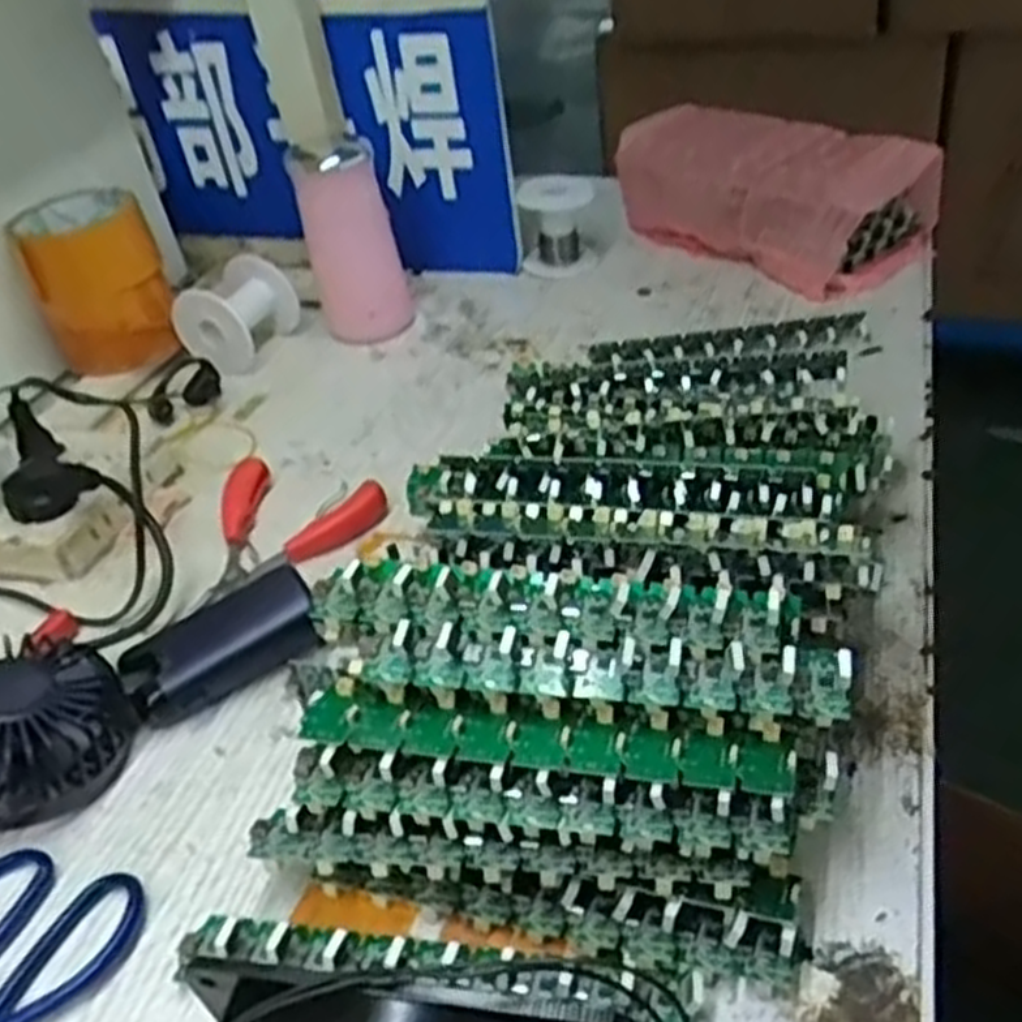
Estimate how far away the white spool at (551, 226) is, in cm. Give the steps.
Opposite edges: (555, 174), (555, 278)
Real size ≈ 8.5 cm
Size in the image = 278 - 174 = 104 px
Focal length ≈ 1020 px
Depth = focal length · real size / size in the image = 1020 · 8.5 / 104 = 83.4 cm
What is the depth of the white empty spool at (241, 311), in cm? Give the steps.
Opposite edges: (189, 353), (283, 272)
Real size ≈ 9.2 cm
Size in the image = √((283 - 189)² + (353 - 272)²) = 124 px
Depth = focal length · real size / size in the image = 1020 · 9.2 / 124 = 75.7 cm
